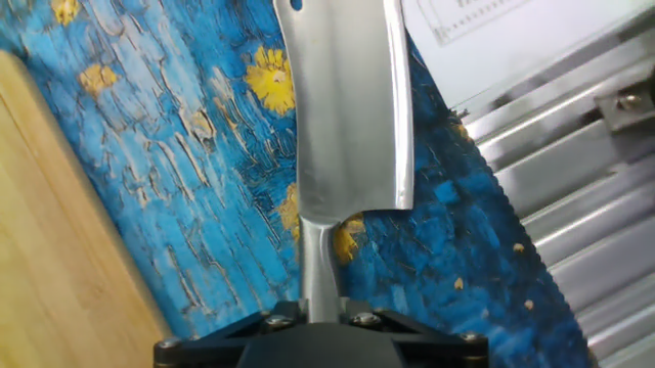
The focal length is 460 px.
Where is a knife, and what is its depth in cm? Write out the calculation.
Position in the image: (342, 34)
Edge pixels: (297, 161), (413, 151)
Size in pixels = sqrt((413 - 297)^2 + (161 - 151)^2) = 116 px
Actual size ≈ 8.1 cm
Distance from the camera = focal length * actual size / size in pixels = 460 * 8.1 / 116 = 32.1 cm
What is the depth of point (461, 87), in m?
0.323
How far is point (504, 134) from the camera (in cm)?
32.6
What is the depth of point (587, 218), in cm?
32.9
